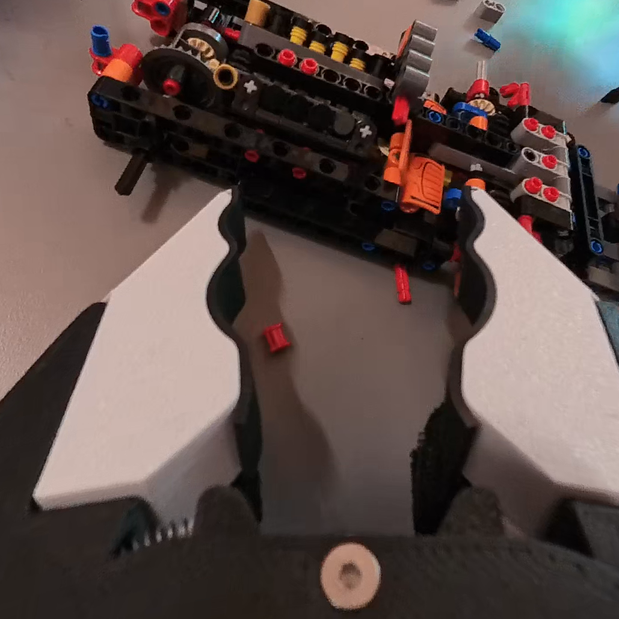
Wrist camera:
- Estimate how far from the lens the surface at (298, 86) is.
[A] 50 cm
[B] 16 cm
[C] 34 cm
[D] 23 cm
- B
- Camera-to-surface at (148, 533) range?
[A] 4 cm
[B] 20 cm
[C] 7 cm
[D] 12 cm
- C
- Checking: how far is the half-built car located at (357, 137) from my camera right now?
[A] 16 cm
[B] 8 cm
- A
